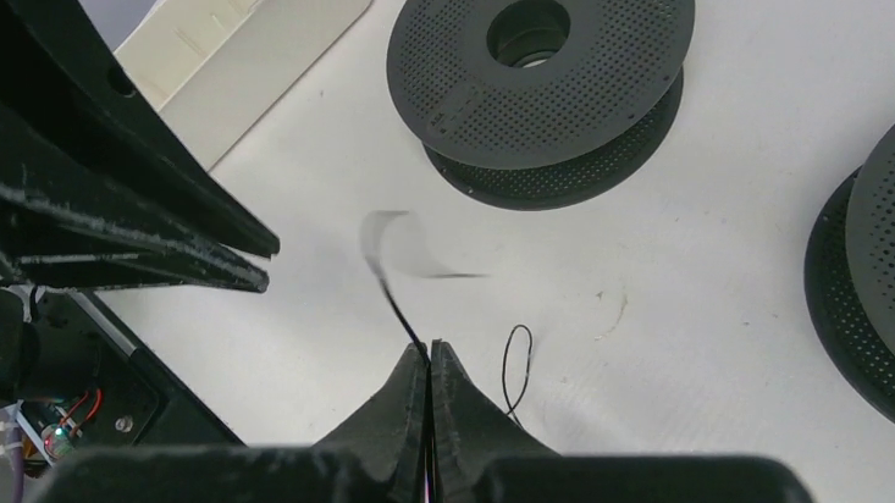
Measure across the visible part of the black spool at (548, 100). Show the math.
Real size ≈ 19.4 cm
Edge pixels: (393, 100), (679, 100)
Size in the image = 679 - 393 = 286 px
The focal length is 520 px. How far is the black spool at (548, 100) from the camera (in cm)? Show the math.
Depth = focal length · real size / size in the image = 520 · 19.4 / 286 = 35.3 cm
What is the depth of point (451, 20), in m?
0.363
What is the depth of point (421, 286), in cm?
39.0
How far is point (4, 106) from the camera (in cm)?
12.9
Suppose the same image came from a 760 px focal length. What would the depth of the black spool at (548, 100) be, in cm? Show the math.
Depth = focal length · real size / size in the image = 760 · 19.4 / 286 = 51.6 cm
